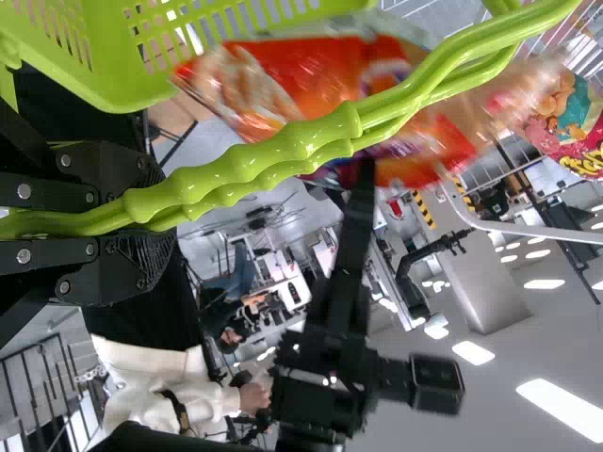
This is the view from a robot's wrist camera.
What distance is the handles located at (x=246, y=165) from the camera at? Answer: Roughly 13.0 centimetres.
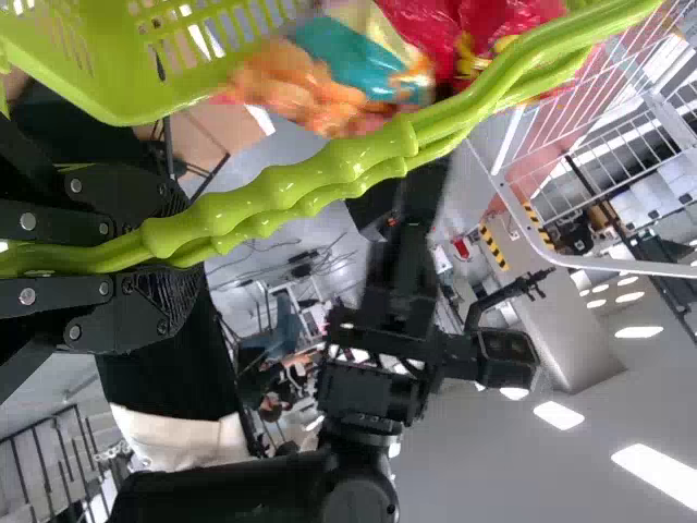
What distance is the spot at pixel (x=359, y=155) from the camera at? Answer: Roughly 12.5 centimetres.
